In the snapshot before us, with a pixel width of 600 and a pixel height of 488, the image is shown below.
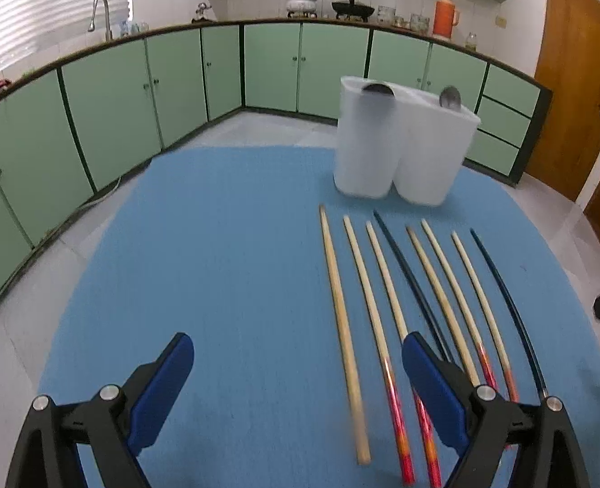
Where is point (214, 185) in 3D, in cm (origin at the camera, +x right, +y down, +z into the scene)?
(-10.1, -7.0, 31.3)

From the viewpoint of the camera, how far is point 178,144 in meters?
1.580

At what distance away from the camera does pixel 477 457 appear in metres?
0.040

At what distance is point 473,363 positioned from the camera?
0.166 metres

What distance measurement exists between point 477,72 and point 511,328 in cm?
171.0

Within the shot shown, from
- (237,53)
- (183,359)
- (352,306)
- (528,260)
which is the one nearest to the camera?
(183,359)

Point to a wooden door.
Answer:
[576,102]

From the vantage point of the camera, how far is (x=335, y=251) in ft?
0.799

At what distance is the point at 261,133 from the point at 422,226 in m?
1.609

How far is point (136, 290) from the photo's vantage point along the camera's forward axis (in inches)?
7.97

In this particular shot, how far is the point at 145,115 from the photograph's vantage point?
1193mm

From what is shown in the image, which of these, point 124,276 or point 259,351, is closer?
point 259,351

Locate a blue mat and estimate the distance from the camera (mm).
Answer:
(229, 260), 231 mm

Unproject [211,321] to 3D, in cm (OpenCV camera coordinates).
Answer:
(-6.4, 5.6, 18.8)

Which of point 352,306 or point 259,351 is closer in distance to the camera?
point 259,351

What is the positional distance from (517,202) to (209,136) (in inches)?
80.78

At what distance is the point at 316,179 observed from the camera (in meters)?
0.330

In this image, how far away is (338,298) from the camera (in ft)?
0.675

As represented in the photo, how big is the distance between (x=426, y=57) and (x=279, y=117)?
1.146 metres
